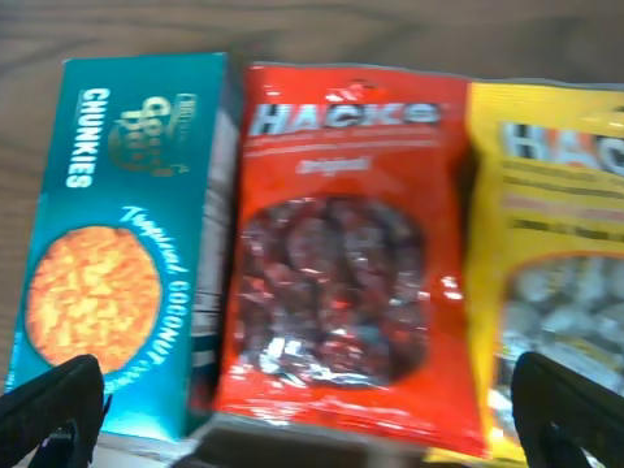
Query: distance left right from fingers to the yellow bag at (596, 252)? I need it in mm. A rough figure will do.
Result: 108 right
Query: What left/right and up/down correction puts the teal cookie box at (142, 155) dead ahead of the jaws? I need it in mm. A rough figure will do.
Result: 69 left, then 26 up
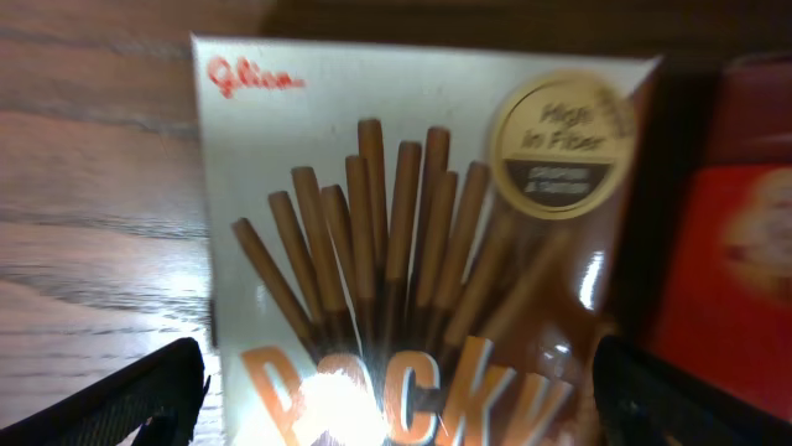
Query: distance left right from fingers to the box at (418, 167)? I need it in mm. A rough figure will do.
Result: 5 right
